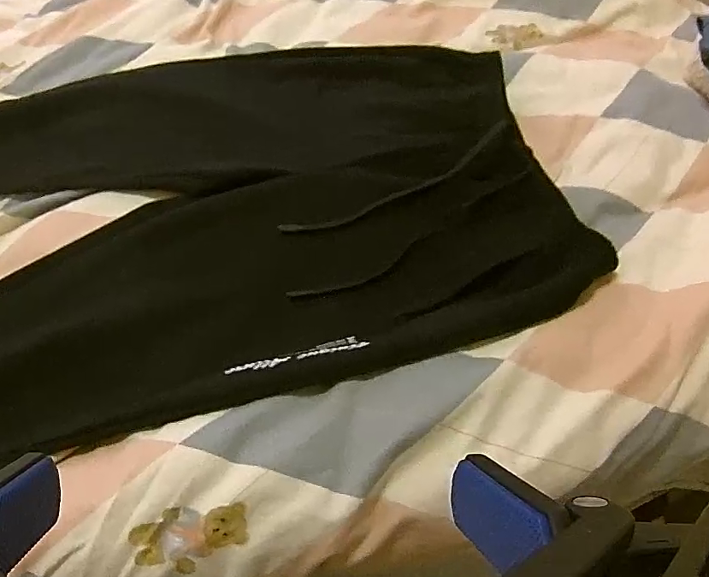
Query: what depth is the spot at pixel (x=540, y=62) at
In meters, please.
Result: about 0.749m
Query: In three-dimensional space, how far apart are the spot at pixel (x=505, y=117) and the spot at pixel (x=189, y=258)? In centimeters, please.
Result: about 34.7cm
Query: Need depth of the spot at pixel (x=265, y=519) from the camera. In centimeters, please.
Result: about 40.3cm
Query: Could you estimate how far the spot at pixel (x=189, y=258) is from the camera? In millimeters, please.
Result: about 535mm
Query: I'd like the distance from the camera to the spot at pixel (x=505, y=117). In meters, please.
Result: about 0.634m
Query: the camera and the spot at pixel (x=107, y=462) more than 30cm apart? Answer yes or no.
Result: yes
